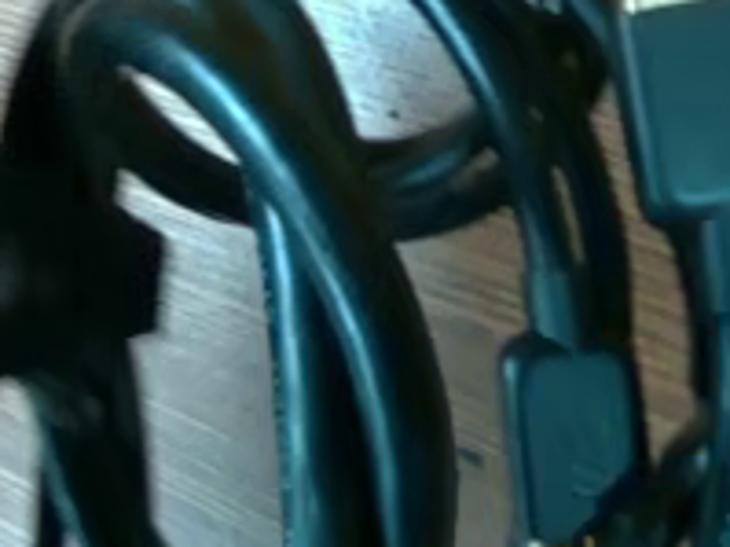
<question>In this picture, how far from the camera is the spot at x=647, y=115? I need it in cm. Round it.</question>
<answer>I'd estimate 13 cm.</answer>
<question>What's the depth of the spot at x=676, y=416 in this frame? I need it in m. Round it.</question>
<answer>I'd estimate 0.24 m.</answer>
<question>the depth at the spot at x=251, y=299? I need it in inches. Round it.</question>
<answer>It's about 11 in away.</answer>
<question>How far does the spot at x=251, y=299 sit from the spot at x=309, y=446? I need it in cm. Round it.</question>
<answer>roughly 20 cm</answer>
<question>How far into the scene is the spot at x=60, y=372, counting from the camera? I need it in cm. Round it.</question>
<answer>16 cm.</answer>
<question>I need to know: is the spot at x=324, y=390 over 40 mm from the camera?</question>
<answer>Yes.</answer>
